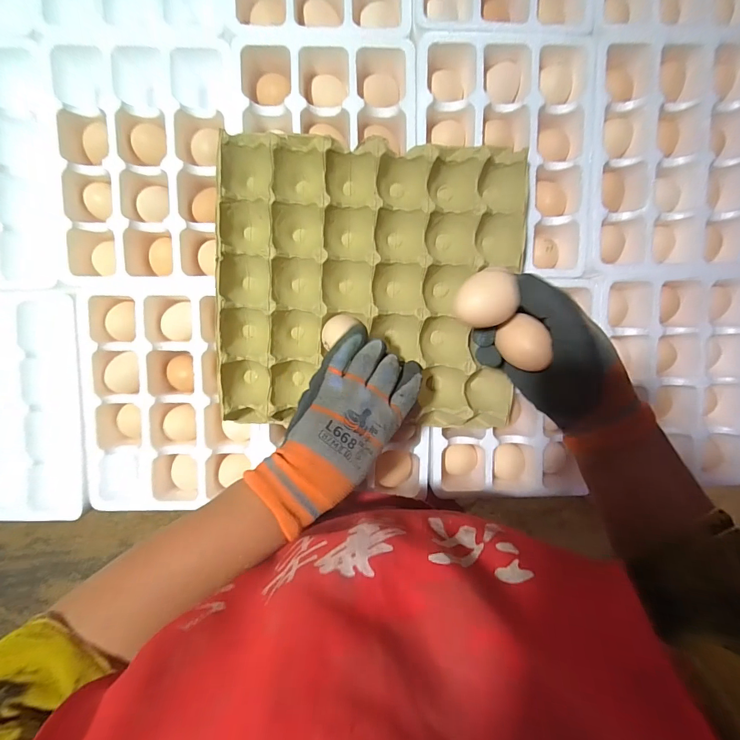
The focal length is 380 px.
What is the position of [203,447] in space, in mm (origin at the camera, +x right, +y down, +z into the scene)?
(-181, 84, 416)

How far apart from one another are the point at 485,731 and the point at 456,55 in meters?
0.55

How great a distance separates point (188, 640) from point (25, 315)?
0.38 metres

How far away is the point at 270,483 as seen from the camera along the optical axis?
0.927 ft

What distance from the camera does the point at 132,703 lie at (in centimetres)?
16.7

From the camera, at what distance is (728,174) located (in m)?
0.44

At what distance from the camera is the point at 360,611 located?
189 mm

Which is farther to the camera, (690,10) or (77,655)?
(690,10)

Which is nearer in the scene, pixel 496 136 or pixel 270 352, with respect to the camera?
pixel 270 352

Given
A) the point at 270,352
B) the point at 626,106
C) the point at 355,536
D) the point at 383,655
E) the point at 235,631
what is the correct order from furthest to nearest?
1. the point at 626,106
2. the point at 270,352
3. the point at 355,536
4. the point at 235,631
5. the point at 383,655

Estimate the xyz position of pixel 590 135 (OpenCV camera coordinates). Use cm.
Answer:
(23.4, -24.8, 40.5)

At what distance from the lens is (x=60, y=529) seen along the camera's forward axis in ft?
4.22

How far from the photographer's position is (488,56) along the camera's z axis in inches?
16.16

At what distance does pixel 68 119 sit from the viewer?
0.39 meters

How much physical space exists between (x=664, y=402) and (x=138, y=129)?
0.66 meters

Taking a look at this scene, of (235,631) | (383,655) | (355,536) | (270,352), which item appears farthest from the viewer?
(270,352)

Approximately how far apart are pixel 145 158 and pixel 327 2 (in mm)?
252

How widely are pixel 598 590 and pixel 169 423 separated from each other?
42.6 cm

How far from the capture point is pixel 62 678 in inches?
8.24

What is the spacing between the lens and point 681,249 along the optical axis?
17.46 inches

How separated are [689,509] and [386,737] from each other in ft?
0.82

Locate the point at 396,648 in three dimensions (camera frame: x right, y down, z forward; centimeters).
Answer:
(1.2, 12.5, 17.2)
